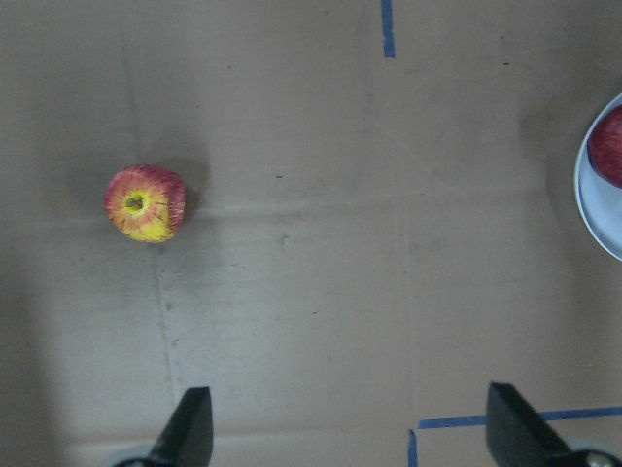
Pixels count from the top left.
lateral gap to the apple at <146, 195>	16cm to the left.
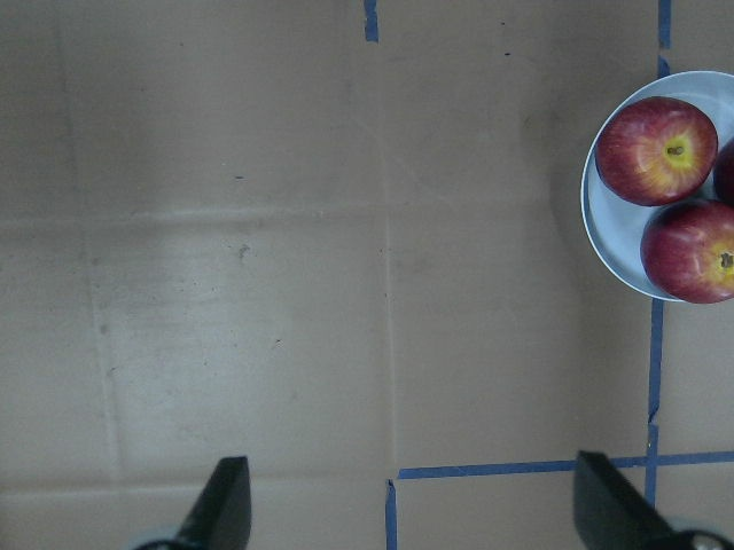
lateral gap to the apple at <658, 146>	19cm to the right.
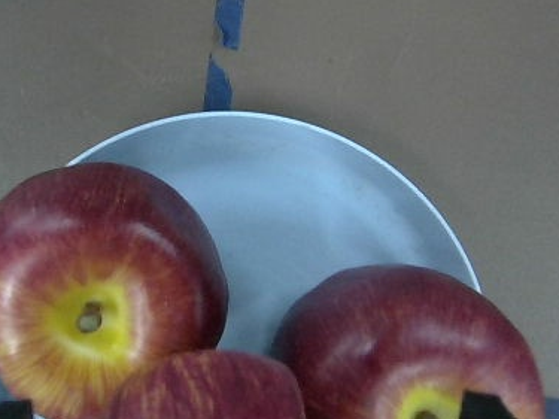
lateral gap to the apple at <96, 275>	4cm to the left.
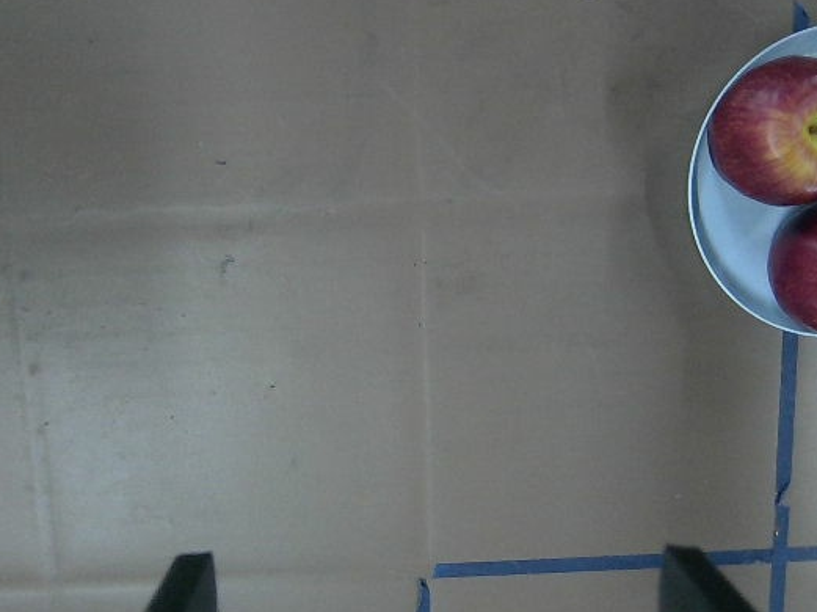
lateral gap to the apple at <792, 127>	20cm to the right.
